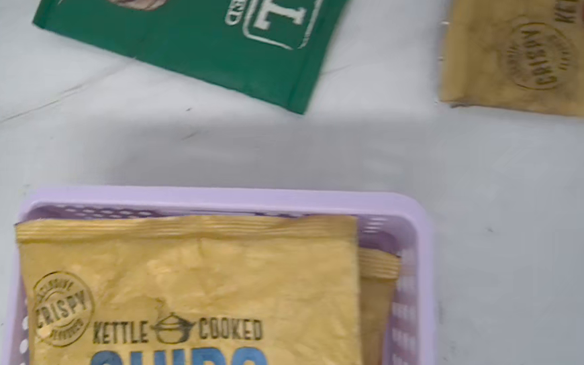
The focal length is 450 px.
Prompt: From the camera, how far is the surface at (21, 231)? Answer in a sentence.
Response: The camera depth at the surface at (21, 231) is 26.5 cm.

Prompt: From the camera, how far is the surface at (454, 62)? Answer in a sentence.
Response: The camera depth at the surface at (454, 62) is 35.6 cm.

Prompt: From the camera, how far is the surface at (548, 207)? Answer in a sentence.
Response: The camera depth at the surface at (548, 207) is 34.6 cm.

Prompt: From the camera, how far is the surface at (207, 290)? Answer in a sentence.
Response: The camera depth at the surface at (207, 290) is 26.1 cm.

